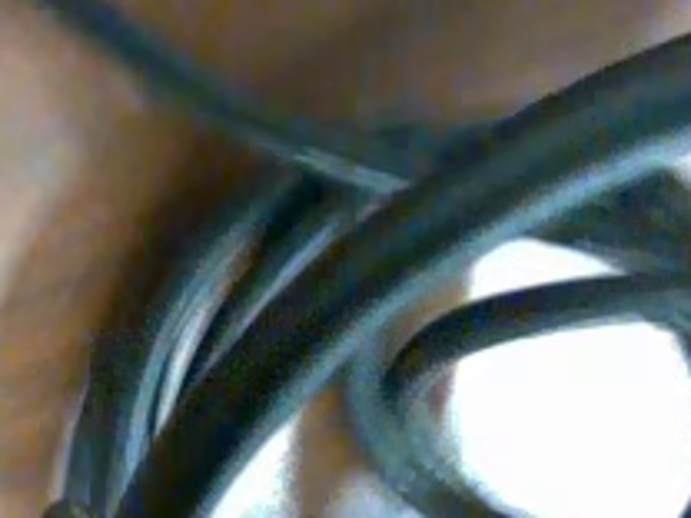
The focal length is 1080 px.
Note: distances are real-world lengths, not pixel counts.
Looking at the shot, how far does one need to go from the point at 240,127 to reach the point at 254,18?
0.050 ft

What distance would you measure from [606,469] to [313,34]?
0.403ft

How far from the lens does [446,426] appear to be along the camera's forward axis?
198 millimetres

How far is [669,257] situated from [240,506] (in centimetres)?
7.7

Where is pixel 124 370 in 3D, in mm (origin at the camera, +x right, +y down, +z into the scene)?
(-31, 16, 149)

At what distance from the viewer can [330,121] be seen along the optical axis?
16.0cm

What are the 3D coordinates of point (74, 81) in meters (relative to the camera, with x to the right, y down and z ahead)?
(-0.034, -0.023, 0.132)

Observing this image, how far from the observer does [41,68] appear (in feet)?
0.42

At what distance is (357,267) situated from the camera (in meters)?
0.11

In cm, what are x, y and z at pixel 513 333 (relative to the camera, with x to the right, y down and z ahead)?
(2.6, 1.2, 18.2)

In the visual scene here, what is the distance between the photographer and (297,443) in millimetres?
177

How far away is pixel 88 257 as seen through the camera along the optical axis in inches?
5.57

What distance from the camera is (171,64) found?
14.0cm

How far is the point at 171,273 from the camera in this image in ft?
0.49

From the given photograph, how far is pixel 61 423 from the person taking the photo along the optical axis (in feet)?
0.48
